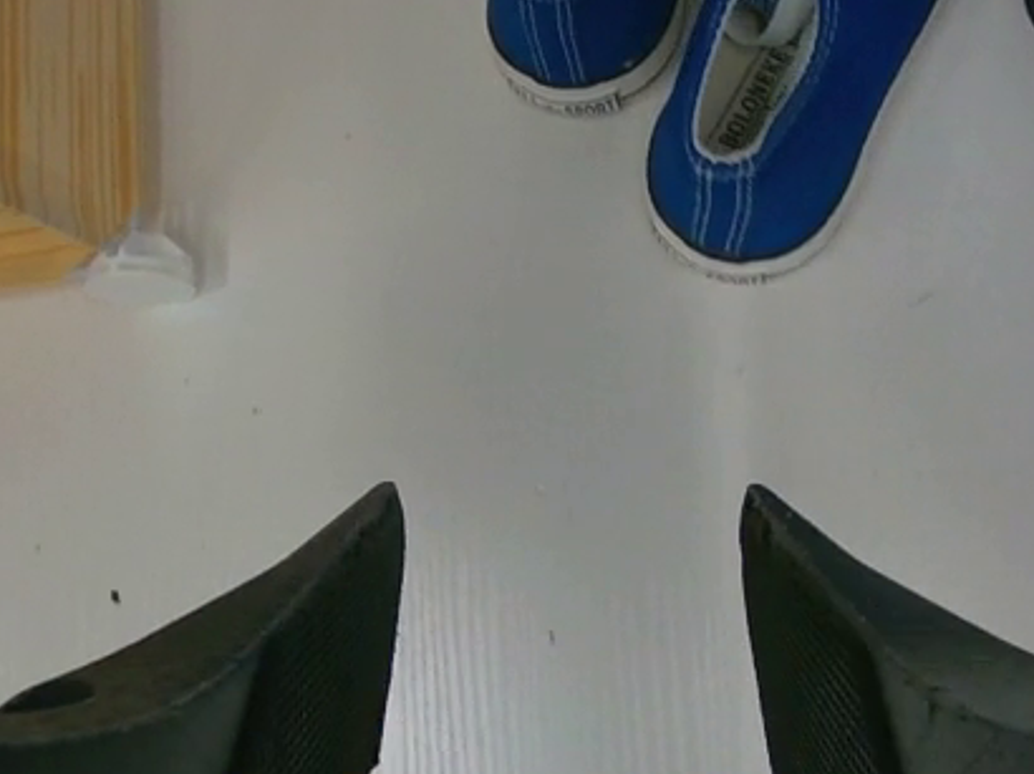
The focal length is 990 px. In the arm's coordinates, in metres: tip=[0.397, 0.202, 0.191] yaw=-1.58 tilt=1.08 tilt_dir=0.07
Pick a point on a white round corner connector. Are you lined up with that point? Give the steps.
White round corner connector: at (139, 268)
Going straight down, the gripper lands at: (652, 546)
Offset right in the image ≈ -0.168 m
Offset up in the image ≈ 0.092 m
Image right, in the arm's axes = (cos(yaw), sin(yaw)) = (cos(-1.58), sin(-1.58)) = (-0.009, -1.000)
Image up, in the arm's axes = (-sin(yaw), cos(yaw)) = (1.000, -0.009)
Move = offset right × image right + offset up × image up = -0.168 × (-0.009, -1.000) + 0.092 × (1.000, -0.009) = (0.094, 0.167) m
Target = tip + move = (0.397, 0.202) + (0.094, 0.167) = (0.491, 0.369) m
Length of the move = √(0.094² + 0.167²) = 0.192 m
Lined up (within 0.02 m)? 0.192 ≥ 0.02, so no
